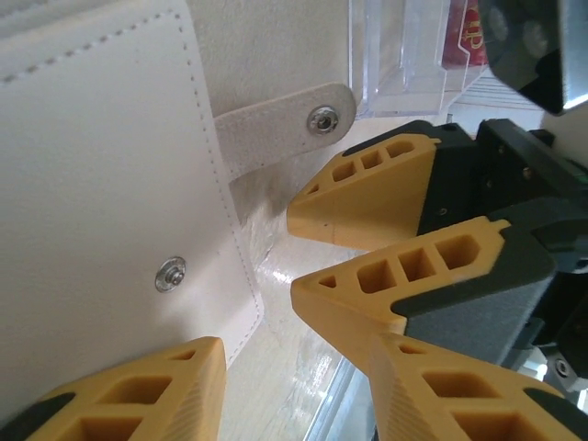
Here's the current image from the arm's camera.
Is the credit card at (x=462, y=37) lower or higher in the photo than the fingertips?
Higher.
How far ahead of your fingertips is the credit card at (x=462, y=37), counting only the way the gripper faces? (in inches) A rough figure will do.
7 in.
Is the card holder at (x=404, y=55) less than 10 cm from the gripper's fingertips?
No.
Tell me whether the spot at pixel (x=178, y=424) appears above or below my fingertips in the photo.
Below.
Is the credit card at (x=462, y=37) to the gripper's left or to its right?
Right.
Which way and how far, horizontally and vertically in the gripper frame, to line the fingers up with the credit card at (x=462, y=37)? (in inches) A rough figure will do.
Right by 4 in, up by 3 in.
